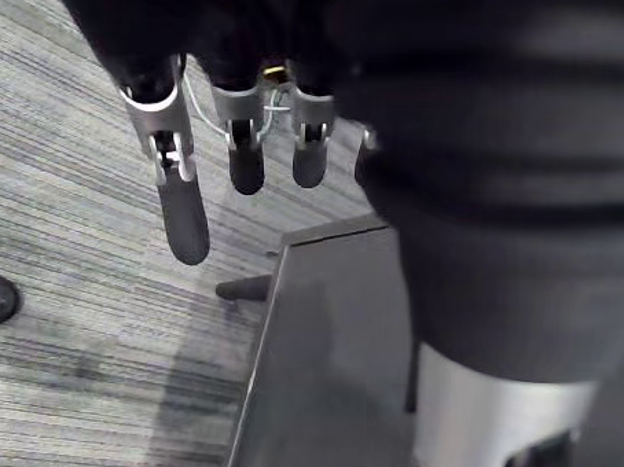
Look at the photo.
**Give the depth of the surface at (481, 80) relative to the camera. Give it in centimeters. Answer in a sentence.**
In camera coordinates, the surface at (481, 80) has a depth of 5.3 centimeters.

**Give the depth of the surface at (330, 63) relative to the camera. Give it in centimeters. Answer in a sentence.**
In camera coordinates, the surface at (330, 63) has a depth of 7.3 centimeters.

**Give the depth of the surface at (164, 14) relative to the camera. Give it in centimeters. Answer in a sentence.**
In camera coordinates, the surface at (164, 14) has a depth of 7.8 centimeters.

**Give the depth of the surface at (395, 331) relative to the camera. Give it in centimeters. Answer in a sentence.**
In camera coordinates, the surface at (395, 331) has a depth of 30.8 centimeters.

